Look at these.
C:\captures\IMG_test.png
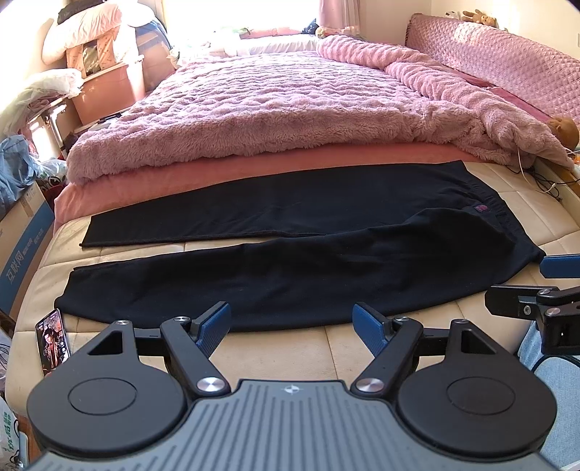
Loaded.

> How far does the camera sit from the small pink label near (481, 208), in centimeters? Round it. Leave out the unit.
44
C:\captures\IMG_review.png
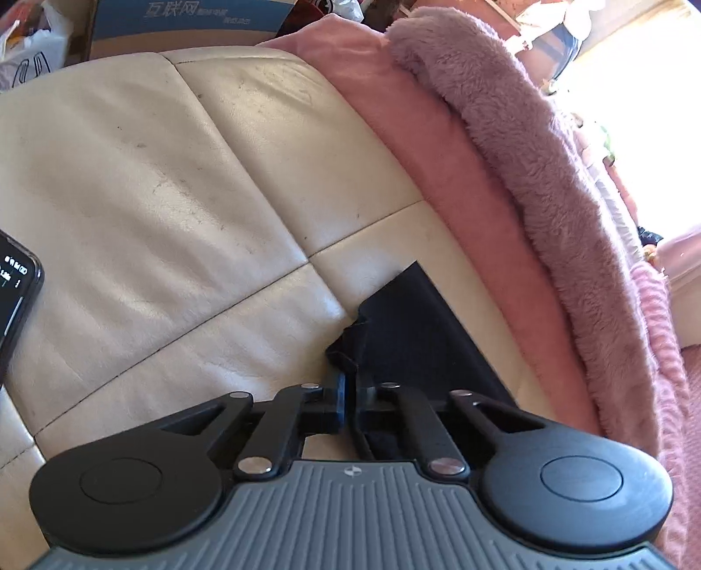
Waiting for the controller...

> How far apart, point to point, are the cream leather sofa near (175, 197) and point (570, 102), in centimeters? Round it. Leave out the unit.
227
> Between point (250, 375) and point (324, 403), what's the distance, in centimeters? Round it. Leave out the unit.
8
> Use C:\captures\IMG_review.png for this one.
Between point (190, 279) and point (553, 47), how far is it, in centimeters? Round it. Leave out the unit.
210
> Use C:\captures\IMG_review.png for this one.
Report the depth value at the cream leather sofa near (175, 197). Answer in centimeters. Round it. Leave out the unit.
18
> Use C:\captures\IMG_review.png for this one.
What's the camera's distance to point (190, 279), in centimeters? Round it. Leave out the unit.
17
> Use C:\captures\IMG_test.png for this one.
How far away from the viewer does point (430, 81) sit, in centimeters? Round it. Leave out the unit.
81
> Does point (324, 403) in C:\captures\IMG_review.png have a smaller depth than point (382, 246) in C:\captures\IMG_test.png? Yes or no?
yes
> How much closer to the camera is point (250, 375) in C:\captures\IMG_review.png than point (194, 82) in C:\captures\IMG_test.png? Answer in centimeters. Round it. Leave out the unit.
106
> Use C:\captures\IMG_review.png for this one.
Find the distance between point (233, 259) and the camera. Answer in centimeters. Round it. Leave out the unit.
19
